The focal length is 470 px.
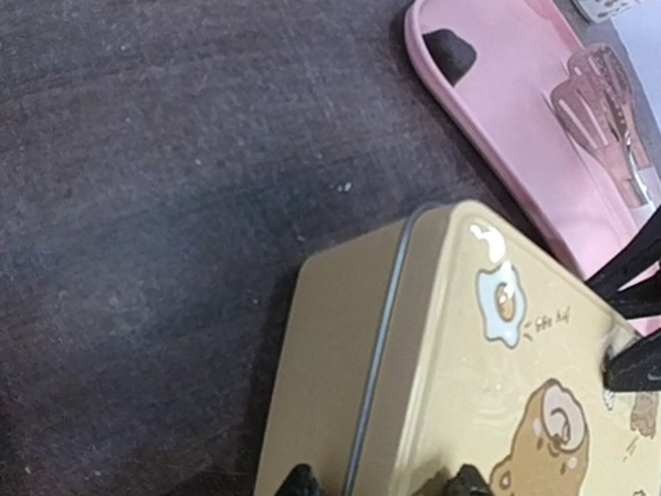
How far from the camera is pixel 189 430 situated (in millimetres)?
115

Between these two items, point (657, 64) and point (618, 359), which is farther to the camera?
point (657, 64)

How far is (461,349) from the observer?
0.10 meters

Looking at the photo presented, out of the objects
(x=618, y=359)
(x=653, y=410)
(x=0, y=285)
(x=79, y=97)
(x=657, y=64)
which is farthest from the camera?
(x=657, y=64)

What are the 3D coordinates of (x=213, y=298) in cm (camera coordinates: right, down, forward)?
(-3.3, 1.4, 12.8)

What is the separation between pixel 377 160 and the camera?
17.7cm

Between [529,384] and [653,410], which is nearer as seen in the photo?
[529,384]

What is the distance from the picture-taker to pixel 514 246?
112 millimetres

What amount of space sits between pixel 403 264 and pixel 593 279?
0.10 m

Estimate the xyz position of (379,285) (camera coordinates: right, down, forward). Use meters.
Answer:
(0.011, 0.008, 0.105)

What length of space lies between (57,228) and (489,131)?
0.657 ft

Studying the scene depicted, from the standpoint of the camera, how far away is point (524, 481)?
0.11 m

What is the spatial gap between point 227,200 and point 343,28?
0.320ft

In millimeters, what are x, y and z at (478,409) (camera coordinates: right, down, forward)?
(33, 37, 98)

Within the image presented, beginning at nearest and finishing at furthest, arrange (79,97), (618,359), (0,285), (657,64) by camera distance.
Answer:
1. (0,285)
2. (79,97)
3. (618,359)
4. (657,64)

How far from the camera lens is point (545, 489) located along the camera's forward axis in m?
0.11

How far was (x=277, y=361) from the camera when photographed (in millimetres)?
135

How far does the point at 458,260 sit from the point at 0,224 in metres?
0.11

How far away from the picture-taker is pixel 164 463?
0.355 feet

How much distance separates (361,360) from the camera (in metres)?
0.10

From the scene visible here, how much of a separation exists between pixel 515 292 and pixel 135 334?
0.10 m

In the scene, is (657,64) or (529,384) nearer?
(529,384)

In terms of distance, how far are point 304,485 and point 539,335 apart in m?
0.07
